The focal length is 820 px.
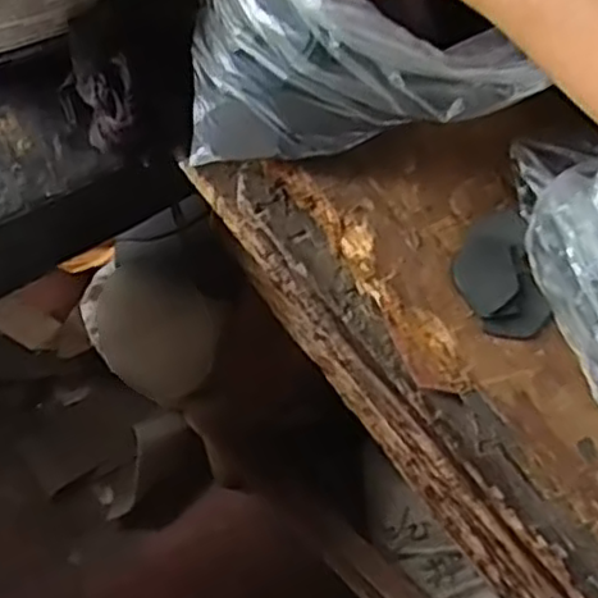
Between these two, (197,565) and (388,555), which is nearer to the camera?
(388,555)

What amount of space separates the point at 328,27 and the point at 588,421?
0.28 meters

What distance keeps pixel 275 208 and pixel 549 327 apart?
0.648 ft

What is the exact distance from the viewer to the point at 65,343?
1236mm

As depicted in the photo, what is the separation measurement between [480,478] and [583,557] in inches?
2.84

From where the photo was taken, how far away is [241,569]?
1.15 metres

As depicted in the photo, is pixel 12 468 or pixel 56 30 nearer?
pixel 56 30

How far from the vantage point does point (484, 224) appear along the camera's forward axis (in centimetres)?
57.4

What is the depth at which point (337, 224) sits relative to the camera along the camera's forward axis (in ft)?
1.83

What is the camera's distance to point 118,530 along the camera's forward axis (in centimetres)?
125.3

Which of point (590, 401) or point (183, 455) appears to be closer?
point (590, 401)

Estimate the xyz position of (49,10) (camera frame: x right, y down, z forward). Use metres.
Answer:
(-0.178, -0.207, 0.569)

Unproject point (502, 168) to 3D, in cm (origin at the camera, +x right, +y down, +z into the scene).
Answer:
(13.9, -9.1, 59.4)

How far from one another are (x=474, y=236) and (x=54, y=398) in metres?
0.96

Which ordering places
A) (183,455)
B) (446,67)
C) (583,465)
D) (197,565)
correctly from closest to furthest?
1. (446,67)
2. (583,465)
3. (197,565)
4. (183,455)

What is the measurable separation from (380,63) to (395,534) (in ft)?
2.12

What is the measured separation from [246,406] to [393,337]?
530mm

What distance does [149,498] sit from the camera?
1.32 metres

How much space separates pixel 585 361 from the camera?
54.3 centimetres

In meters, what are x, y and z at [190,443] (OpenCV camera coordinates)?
(-0.177, 0.234, 1.331)

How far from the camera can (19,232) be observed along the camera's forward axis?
2.056ft

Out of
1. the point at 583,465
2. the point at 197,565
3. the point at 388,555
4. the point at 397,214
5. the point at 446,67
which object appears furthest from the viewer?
the point at 197,565

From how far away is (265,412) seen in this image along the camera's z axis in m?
1.04
